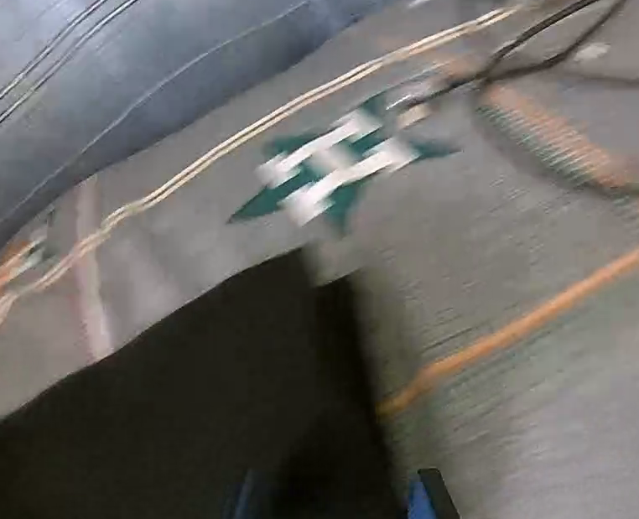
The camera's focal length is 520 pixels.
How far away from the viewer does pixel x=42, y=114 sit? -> Somewhere near 36.4 cm.
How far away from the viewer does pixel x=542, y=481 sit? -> Somewhere near 13.5 cm.
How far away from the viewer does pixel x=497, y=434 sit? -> Somewhere near 14.8 cm.
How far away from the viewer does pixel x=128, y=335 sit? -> Somewhere near 23.6 cm.
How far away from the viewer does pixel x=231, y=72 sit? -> Somewhere near 39.8 cm.
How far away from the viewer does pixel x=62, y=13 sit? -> Somewhere near 33.3 cm.
